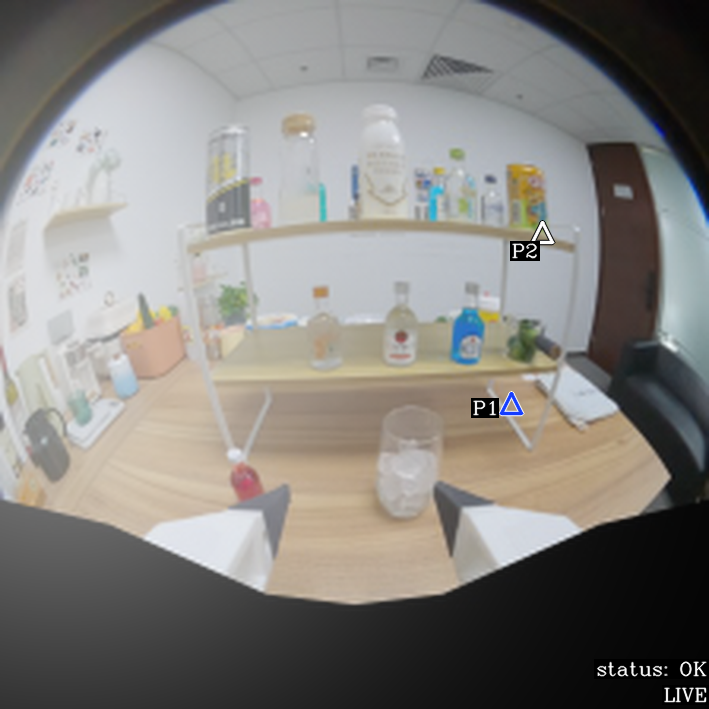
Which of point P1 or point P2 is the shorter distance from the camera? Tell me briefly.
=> Closer: point P2
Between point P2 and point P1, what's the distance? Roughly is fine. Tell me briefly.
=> Best guess: 368 mm.
